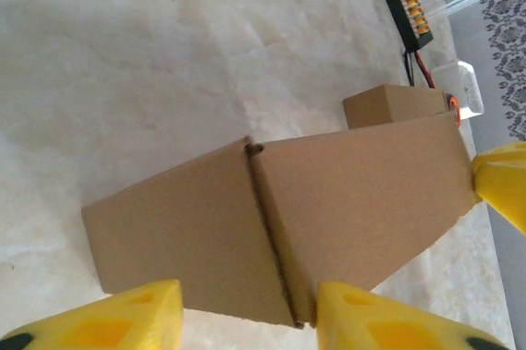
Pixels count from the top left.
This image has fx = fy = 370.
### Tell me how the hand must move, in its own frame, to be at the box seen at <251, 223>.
Right by 1 mm / up by 15 mm / forward by 13 mm.

